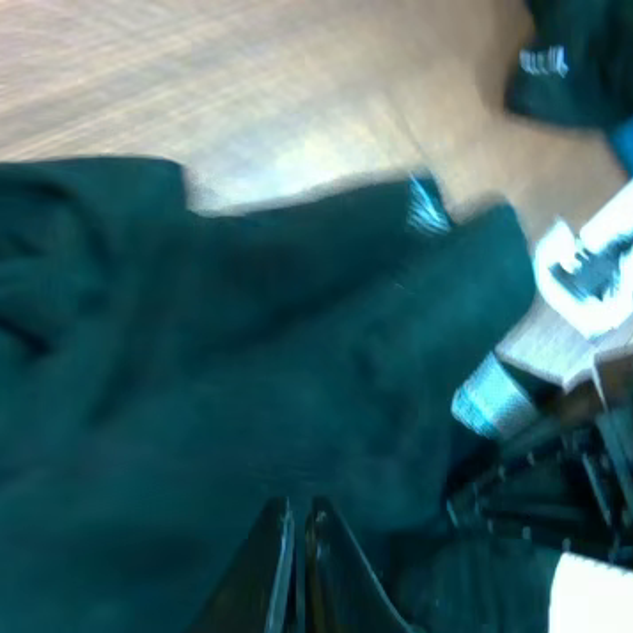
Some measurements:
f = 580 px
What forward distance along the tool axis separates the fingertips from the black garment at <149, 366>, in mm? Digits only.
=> 114
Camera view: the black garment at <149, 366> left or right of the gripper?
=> left
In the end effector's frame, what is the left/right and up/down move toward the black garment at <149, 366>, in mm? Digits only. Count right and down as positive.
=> -58, 37
